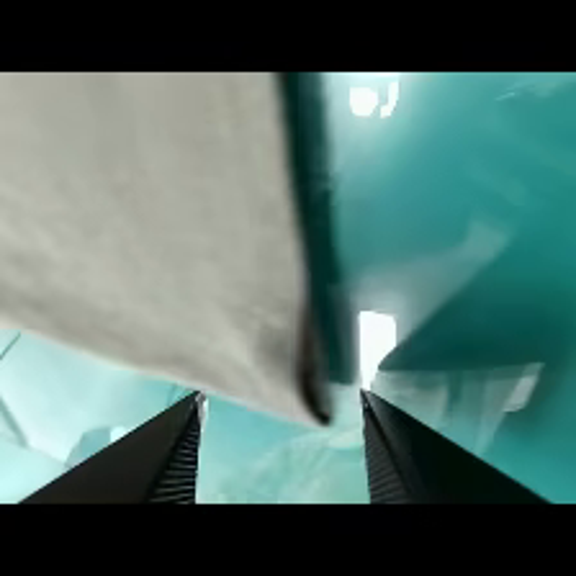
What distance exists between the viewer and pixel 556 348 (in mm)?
139

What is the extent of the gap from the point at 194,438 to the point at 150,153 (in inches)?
2.87

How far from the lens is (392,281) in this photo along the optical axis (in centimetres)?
14.5

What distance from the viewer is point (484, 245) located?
128 mm

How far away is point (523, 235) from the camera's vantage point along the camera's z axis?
0.123 metres

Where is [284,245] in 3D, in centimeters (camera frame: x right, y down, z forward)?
(0.8, -1.8, 14.5)

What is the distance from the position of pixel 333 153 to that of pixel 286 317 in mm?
50

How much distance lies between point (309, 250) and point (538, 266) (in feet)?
0.170

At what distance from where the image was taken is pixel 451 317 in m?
0.145

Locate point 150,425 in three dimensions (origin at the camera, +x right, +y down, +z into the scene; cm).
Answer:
(-2.4, 2.5, 14.0)

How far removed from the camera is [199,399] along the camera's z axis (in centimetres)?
16.1

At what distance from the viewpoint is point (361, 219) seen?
0.450ft

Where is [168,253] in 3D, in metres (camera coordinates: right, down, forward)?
(-0.023, -0.019, 0.164)

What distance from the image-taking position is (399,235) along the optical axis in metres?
0.136

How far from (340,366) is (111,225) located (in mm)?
78

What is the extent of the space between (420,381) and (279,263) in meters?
0.053

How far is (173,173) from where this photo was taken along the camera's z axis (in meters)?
0.145

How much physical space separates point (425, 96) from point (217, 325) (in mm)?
89
